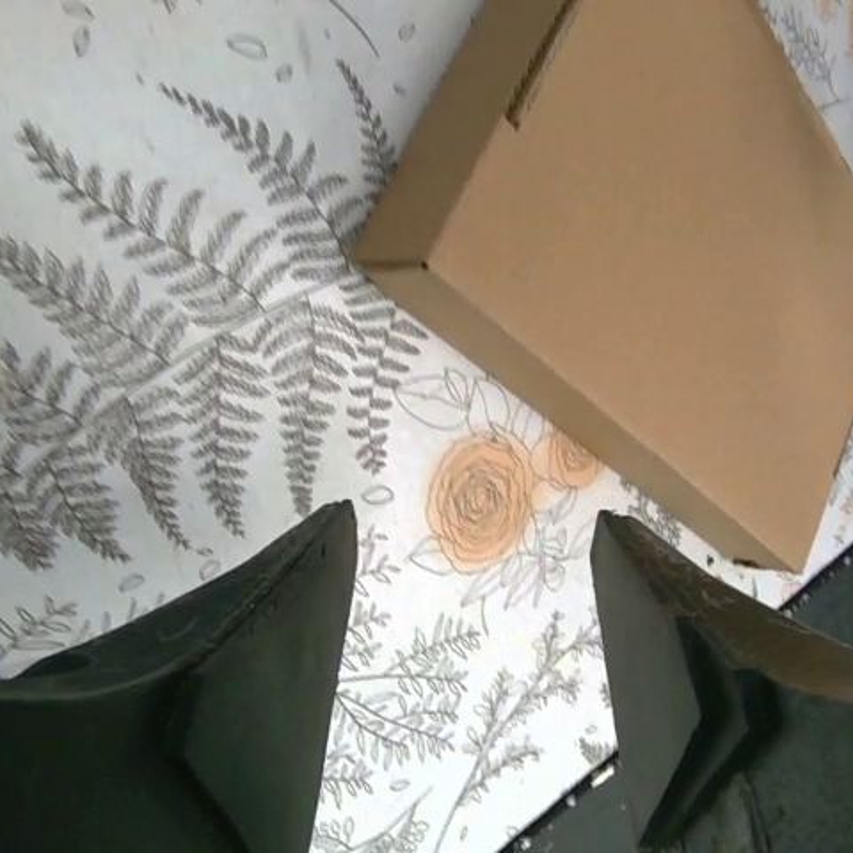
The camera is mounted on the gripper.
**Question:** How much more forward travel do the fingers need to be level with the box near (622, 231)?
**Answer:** ~90 mm

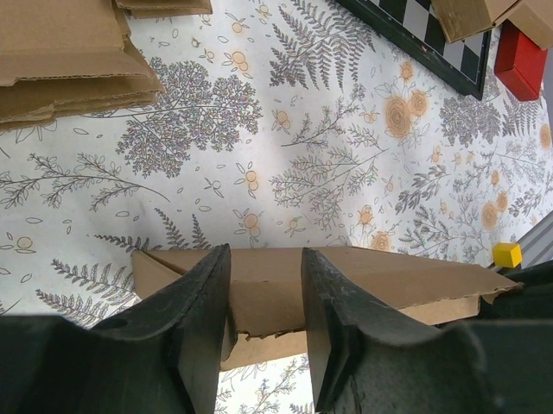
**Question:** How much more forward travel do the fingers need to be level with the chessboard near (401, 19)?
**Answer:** ~309 mm

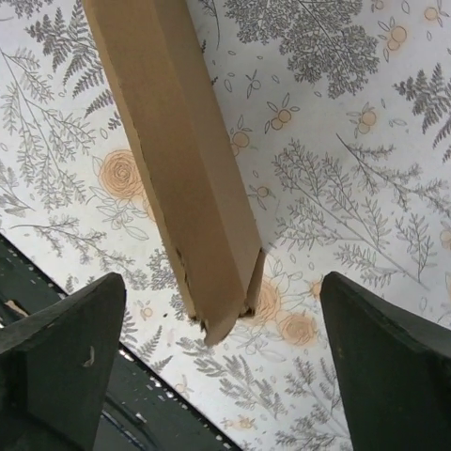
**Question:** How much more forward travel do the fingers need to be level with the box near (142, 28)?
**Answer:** ~100 mm

